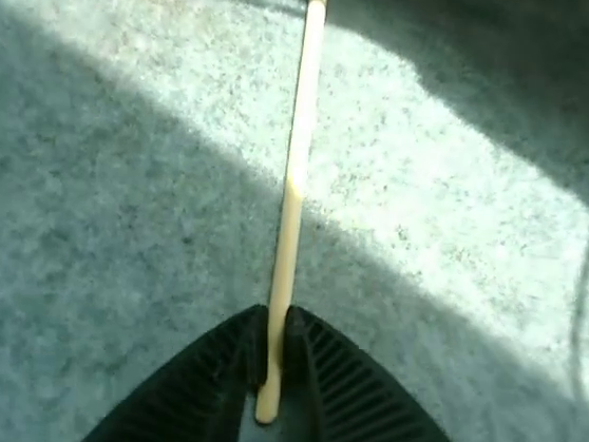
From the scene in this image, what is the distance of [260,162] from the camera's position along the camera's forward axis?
144 mm

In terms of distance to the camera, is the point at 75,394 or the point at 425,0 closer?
the point at 75,394

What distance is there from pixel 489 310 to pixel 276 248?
64mm

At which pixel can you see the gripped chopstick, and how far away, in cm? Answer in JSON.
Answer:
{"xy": [293, 204], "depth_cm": 14.0}

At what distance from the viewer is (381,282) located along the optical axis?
13.7cm

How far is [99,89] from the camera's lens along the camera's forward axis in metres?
0.147

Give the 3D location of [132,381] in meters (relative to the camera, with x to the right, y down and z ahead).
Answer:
(-0.043, 0.042, 0.125)

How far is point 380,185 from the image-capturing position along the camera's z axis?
145 mm

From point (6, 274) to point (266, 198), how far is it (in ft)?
0.242

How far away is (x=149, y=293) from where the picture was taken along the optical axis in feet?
0.432

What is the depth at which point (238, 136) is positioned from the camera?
14.6 centimetres

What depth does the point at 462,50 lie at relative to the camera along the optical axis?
15.8cm

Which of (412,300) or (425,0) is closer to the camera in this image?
(412,300)

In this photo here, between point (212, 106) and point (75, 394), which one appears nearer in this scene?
point (75, 394)

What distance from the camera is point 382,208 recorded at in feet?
0.468

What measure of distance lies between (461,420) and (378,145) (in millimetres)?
83

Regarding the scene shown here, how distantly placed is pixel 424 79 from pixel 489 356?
87 mm

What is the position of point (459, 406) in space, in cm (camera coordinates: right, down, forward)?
(4.5, 5.1, 12.8)
